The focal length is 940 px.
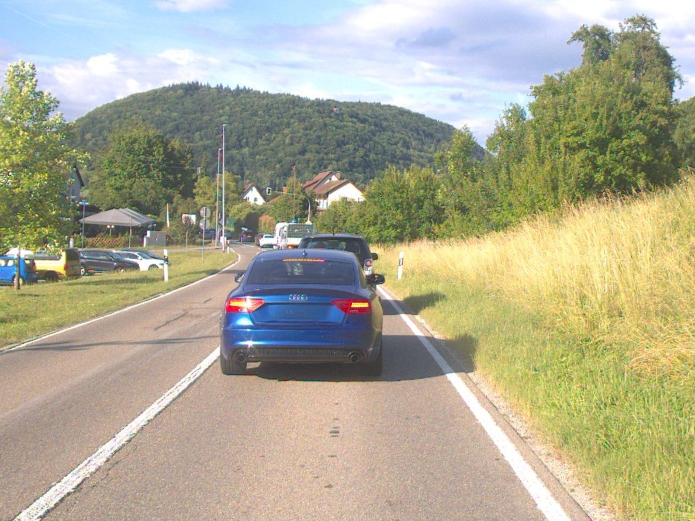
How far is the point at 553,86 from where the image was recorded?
44.9m

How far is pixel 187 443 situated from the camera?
717cm

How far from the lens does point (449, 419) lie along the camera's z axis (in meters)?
8.21

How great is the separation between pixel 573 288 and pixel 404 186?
58747 mm

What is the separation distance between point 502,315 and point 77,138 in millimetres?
24221

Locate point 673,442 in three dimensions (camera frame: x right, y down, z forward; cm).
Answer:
(216, 115, 616)

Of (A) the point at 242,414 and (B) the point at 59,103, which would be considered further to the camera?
(B) the point at 59,103

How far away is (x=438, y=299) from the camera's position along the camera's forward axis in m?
21.2

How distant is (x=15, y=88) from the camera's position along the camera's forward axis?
1366 inches

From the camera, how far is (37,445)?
281 inches

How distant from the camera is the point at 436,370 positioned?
11.2m

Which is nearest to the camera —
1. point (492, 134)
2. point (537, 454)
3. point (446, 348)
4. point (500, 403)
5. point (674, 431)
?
point (674, 431)

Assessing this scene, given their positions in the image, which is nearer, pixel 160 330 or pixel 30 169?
pixel 160 330

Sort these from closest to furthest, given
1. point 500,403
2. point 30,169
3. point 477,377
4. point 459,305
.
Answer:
point 500,403, point 477,377, point 459,305, point 30,169

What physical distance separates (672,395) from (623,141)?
33.4 meters

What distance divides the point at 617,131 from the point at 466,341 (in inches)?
1167

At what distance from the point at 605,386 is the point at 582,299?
732 cm

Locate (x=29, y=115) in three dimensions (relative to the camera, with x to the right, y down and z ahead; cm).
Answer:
(-1132, -492, 3424)

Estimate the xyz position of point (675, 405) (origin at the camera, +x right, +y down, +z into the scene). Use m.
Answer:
(2.36, 0.99, 6.69)

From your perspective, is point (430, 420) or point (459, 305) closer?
point (430, 420)

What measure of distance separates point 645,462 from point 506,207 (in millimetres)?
31013

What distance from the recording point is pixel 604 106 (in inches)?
1569

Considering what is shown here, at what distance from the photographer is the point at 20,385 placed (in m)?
9.84
